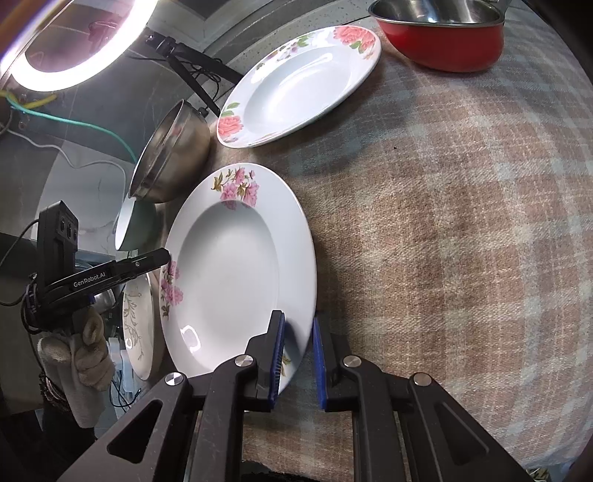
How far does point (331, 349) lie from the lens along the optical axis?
0.086 m

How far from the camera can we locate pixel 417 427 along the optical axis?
0.049m

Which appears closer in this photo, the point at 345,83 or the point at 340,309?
the point at 340,309

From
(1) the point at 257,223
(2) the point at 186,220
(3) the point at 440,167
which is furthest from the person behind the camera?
(2) the point at 186,220

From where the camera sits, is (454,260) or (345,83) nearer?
(454,260)

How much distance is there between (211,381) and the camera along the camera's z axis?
65 millimetres

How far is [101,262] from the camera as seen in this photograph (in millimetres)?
495

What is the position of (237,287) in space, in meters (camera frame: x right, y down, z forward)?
(-0.050, 0.024, 0.182)

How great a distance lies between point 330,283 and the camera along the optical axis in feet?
0.466

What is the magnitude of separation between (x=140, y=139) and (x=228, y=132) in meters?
0.483

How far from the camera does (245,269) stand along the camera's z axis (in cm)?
17.8

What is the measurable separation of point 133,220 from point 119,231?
9.5 cm

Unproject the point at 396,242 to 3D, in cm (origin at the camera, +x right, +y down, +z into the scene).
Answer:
(5.6, -0.9, 12.2)

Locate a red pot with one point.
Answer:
[440,33]

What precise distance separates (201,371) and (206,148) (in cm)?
24.5

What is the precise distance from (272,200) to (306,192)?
30mm

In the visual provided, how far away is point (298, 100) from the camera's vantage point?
18.7 cm

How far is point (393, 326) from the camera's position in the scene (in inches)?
4.57
